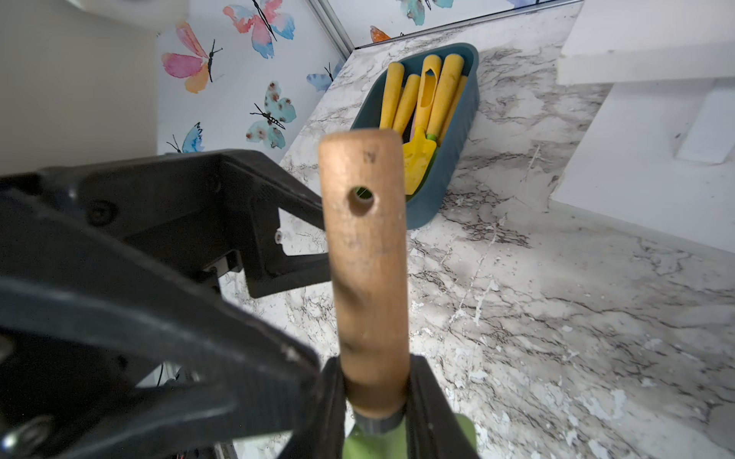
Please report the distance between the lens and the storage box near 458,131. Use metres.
0.300

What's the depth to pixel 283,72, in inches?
24.8

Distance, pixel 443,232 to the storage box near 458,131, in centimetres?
11.2

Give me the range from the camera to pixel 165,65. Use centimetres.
48.8

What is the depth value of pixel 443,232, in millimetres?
306

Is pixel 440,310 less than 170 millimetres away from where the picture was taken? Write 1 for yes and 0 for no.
0

